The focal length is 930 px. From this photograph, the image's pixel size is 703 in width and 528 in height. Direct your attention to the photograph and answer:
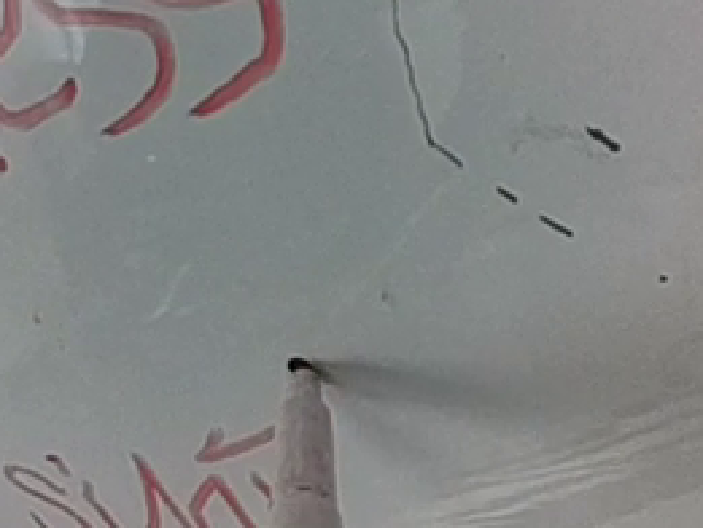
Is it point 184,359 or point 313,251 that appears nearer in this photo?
point 313,251

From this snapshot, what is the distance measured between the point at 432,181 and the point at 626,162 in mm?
25

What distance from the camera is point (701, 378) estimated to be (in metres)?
0.13

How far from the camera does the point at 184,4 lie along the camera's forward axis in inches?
4.50

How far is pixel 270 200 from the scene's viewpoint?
12.9 centimetres

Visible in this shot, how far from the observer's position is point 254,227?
0.13m

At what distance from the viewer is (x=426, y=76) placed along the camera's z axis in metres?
0.11

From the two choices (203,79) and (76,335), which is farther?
(76,335)

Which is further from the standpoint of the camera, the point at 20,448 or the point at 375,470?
the point at 20,448

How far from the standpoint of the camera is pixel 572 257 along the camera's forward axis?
0.396ft

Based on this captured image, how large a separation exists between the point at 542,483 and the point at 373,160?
0.209 ft

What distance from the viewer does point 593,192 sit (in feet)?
0.38

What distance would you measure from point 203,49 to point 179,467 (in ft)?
0.29

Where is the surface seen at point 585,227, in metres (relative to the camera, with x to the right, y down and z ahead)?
(0.030, -0.004, 0.118)

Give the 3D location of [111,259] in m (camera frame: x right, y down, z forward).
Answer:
(-0.038, 0.000, 0.145)

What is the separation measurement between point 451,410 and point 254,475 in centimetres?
4.4

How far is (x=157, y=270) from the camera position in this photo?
0.14 meters

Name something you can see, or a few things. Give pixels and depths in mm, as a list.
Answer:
- red-and-white marker pen (308, 523): 104 mm
